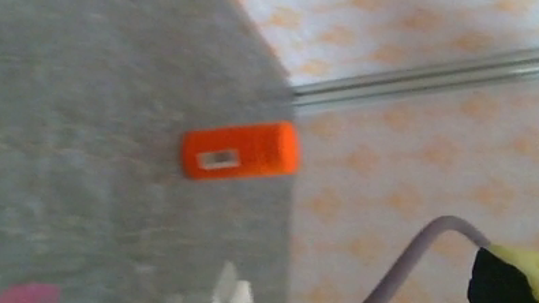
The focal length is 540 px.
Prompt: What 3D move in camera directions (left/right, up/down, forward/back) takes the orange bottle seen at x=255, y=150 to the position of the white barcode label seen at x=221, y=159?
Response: left: 3.2 cm, then down: 1.0 cm, then forward: 1.5 cm

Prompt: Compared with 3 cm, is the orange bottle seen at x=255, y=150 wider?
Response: yes

